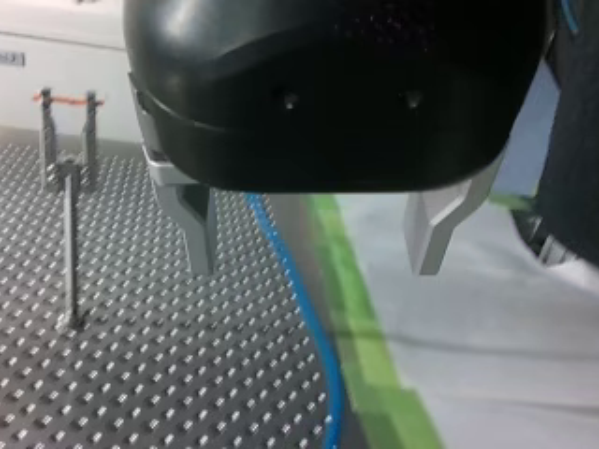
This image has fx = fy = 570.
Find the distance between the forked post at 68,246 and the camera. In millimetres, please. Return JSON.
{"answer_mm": 371}

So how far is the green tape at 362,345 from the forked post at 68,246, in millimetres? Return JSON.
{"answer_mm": 229}

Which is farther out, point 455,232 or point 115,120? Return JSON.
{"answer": "point 115,120"}

